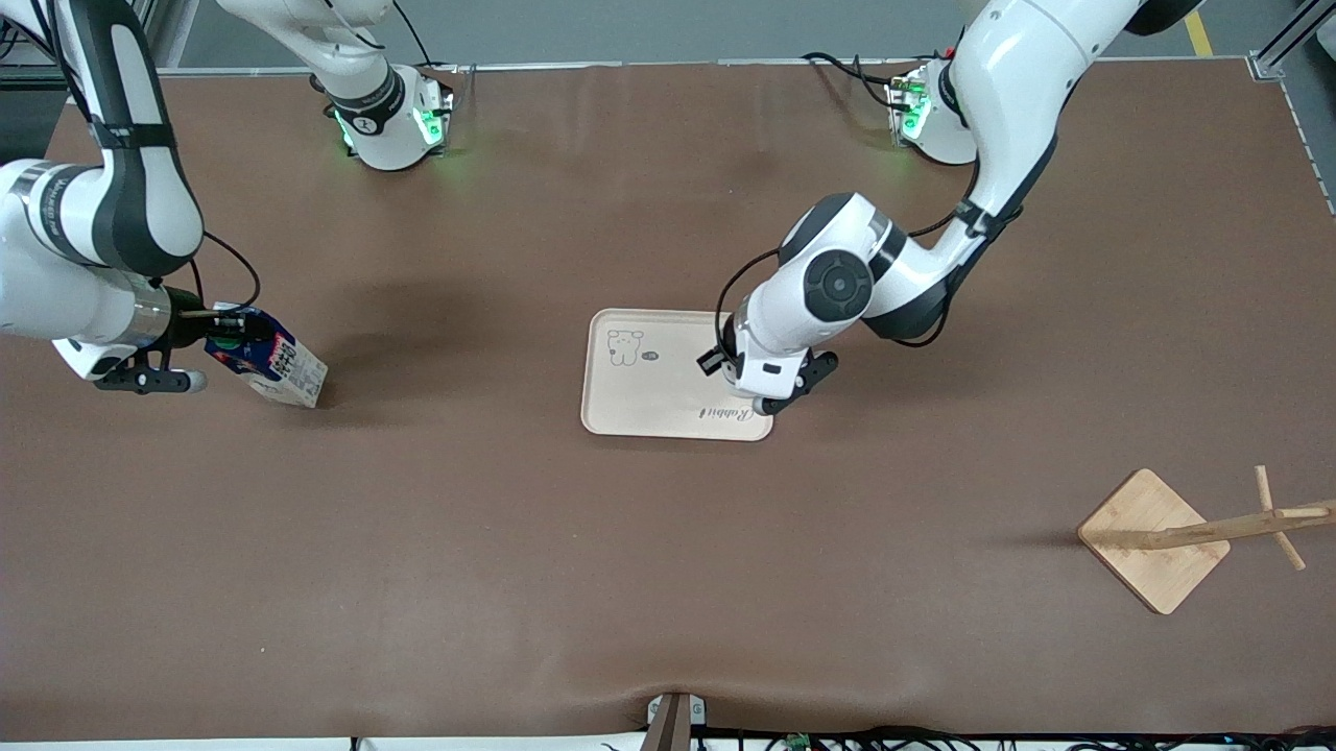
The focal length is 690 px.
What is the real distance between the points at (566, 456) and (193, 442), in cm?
60.4
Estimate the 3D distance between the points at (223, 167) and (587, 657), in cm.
111.7
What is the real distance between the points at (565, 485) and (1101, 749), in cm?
83.4
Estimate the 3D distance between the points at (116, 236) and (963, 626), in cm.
110.7
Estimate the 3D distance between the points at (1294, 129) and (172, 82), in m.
2.16
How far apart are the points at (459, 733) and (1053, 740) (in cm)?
81.6
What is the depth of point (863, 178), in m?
1.26
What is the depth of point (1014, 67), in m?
0.61
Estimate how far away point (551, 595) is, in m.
1.02
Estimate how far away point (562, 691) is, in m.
0.96
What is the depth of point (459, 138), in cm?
131.2
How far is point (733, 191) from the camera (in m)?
1.25
